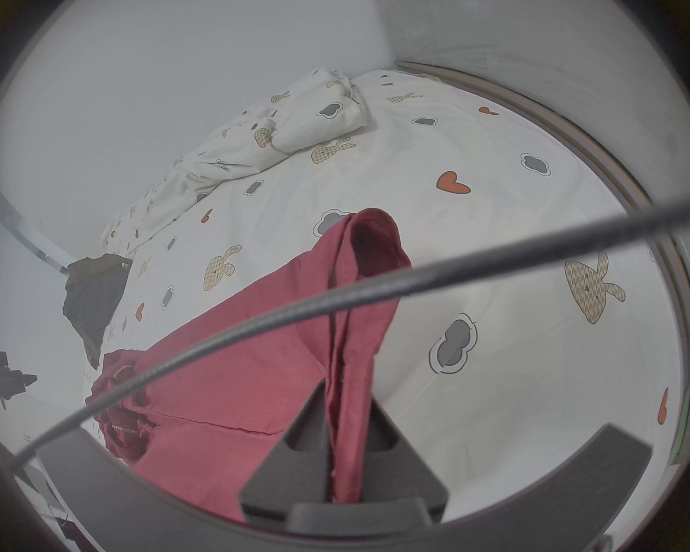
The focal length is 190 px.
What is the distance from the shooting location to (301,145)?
1.032ft

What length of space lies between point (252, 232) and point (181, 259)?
207 mm

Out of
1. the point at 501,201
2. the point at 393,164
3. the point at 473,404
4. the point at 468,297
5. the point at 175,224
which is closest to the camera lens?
the point at 473,404

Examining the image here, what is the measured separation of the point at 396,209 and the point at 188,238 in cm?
42.7

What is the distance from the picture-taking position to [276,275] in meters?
0.186

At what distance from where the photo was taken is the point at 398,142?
259mm

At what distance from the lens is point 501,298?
127 mm

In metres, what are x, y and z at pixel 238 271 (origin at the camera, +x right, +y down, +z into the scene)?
(-0.138, -0.006, 0.231)

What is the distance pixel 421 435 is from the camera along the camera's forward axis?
10.4 centimetres

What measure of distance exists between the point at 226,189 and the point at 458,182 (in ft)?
1.511

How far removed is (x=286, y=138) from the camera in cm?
30.2

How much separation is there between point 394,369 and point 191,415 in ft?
0.759

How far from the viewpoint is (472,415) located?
0.324ft

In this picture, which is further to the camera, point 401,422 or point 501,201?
point 501,201

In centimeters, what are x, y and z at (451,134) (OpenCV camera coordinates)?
(16.5, -21.9, 23.6)

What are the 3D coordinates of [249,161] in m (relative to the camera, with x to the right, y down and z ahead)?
(-0.192, -0.232, 0.331)

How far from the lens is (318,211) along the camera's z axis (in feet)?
0.766

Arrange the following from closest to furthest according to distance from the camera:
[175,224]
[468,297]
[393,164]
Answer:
[468,297], [393,164], [175,224]

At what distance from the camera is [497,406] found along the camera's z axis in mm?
95

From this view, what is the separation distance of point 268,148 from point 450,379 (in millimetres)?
429

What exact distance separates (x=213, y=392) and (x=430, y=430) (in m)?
0.201

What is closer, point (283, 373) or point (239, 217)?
point (283, 373)

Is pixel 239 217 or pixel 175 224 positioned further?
pixel 175 224
